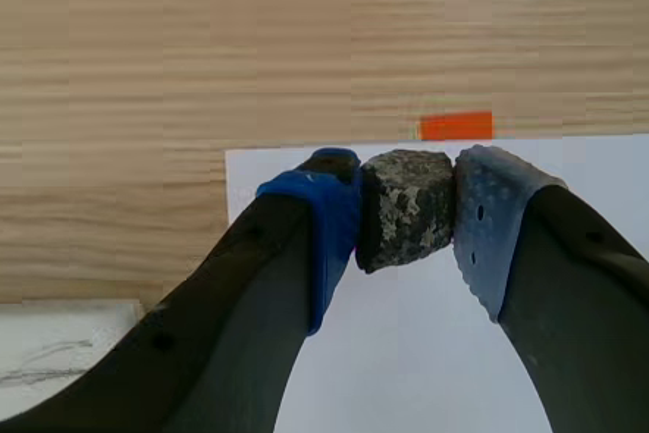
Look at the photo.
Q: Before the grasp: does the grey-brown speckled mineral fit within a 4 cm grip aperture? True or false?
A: True.
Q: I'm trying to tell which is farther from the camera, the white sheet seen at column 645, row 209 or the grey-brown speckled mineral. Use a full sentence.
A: Ranking the white sheet and the grey-brown speckled mineral by depth, the farther comes out as the white sheet.
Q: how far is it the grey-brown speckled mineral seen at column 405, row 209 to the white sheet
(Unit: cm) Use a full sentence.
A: The vector from the grey-brown speckled mineral to the white sheet has a length of 7.2 cm.
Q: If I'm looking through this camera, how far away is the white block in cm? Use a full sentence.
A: From where the picture was taken, the white block is about 15.4 cm away.
